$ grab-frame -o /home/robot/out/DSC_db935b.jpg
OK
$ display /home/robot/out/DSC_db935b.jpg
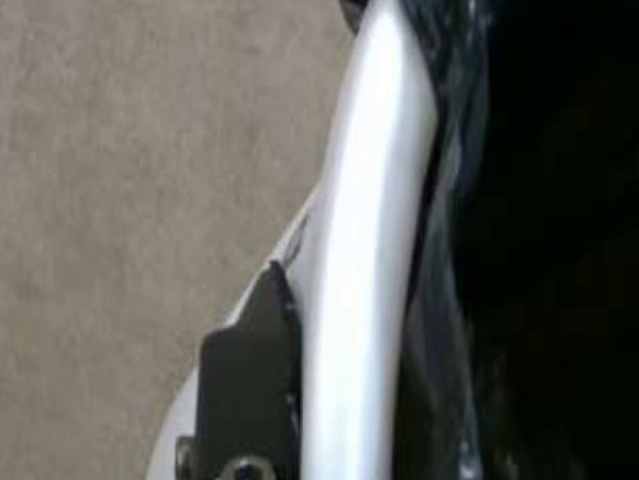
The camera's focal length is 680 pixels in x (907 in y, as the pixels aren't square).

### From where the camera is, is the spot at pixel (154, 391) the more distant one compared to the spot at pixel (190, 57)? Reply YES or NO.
NO

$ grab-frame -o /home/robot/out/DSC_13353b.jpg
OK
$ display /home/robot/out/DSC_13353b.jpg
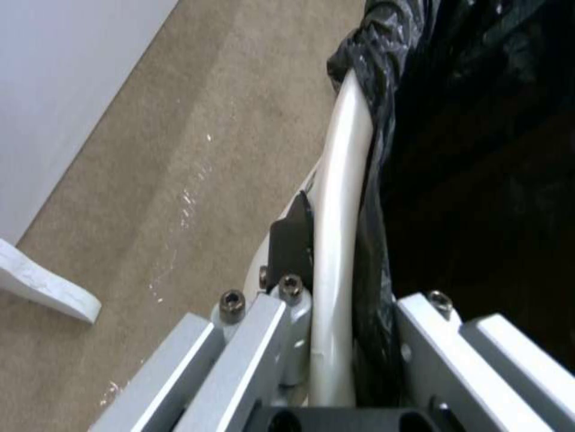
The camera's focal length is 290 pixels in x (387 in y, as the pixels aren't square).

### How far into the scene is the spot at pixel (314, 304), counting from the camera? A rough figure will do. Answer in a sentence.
From the lens, the spot at pixel (314, 304) is about 10 cm away.

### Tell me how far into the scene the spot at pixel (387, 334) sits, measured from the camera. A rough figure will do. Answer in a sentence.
In this image, the depth of the spot at pixel (387, 334) is roughly 9 cm.

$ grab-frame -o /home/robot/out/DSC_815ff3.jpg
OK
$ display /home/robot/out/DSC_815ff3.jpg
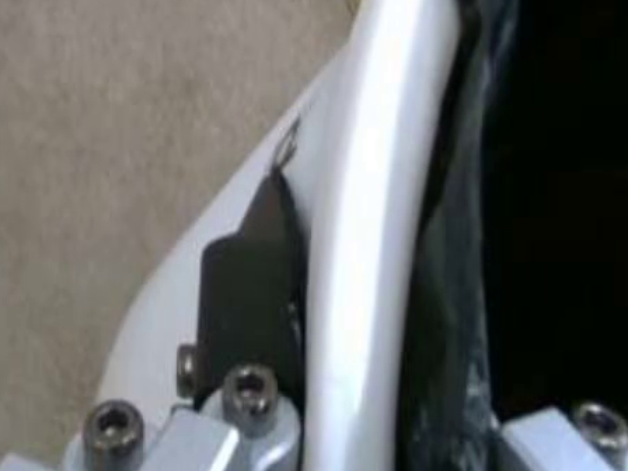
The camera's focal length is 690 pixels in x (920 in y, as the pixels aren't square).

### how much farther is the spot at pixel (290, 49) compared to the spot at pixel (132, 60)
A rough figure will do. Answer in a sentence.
The spot at pixel (290, 49) is farther from the camera than the spot at pixel (132, 60) by 10 cm.

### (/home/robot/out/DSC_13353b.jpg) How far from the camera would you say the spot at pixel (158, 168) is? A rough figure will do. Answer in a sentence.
From the look of it, the spot at pixel (158, 168) is 60 cm from the camera.

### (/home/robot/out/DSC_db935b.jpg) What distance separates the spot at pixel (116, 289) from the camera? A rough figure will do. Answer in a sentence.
The distance between the lens and the spot at pixel (116, 289) is 57 cm.

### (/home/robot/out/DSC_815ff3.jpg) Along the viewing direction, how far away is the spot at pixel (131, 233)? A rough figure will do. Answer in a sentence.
From where the picture was taken, the spot at pixel (131, 233) is about 55 cm away.

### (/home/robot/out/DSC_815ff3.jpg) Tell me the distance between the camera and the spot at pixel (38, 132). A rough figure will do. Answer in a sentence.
Relative to the camera, the spot at pixel (38, 132) sits at a depth of 53 cm.

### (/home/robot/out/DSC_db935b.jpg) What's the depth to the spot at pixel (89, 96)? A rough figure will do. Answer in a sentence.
The spot at pixel (89, 96) appears at a camera distance of 64 cm.

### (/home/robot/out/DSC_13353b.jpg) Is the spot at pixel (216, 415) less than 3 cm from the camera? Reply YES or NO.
NO

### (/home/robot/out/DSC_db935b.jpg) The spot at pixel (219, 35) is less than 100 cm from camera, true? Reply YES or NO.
YES

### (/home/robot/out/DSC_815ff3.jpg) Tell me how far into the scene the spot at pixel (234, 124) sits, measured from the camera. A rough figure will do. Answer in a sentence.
Along the camera's viewing axis, the spot at pixel (234, 124) is 63 cm out.

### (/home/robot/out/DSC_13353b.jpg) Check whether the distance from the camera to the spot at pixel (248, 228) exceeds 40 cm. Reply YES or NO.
YES

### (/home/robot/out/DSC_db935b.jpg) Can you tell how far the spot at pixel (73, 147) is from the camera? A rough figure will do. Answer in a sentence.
The range from the camera to the spot at pixel (73, 147) is 61 cm.

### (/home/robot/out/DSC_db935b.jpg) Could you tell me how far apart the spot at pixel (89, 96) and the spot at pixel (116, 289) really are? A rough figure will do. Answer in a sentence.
The distance of the spot at pixel (89, 96) from the spot at pixel (116, 289) is about 16 cm.

